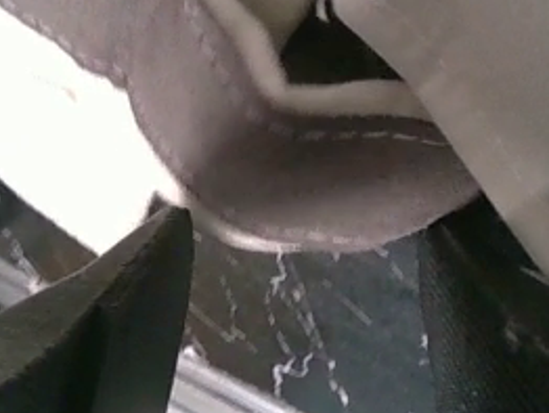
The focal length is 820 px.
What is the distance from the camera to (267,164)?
0.415ft

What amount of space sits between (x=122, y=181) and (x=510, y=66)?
12.1 cm

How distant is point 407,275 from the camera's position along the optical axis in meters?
0.167

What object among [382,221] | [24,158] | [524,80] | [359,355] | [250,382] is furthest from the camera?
[250,382]

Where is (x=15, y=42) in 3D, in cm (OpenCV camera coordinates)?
(-5.6, -3.6, 17.9)

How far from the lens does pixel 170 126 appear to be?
13.8cm

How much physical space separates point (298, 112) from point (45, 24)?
6.9 centimetres

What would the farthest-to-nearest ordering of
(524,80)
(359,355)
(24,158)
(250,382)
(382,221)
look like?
(250,382)
(24,158)
(359,355)
(382,221)
(524,80)

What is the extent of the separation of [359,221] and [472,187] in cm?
1.9

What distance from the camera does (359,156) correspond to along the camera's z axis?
4.72 inches

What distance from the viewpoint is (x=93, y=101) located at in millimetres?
177

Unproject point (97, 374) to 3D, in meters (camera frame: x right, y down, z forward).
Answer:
(-0.018, 0.017, 0.088)

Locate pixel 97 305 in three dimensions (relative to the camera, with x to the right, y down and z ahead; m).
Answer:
(-0.020, 0.011, 0.097)

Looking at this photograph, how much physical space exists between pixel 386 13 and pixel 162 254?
0.161 ft

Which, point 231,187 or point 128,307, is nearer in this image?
point 128,307

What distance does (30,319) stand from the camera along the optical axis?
94 millimetres

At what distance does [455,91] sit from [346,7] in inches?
0.71

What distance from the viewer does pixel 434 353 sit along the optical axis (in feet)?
0.442

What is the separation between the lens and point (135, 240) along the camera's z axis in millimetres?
125

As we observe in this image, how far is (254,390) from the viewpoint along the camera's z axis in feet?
0.878

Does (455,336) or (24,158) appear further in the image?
(24,158)

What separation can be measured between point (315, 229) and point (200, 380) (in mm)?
175

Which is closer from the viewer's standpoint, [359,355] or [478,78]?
[478,78]
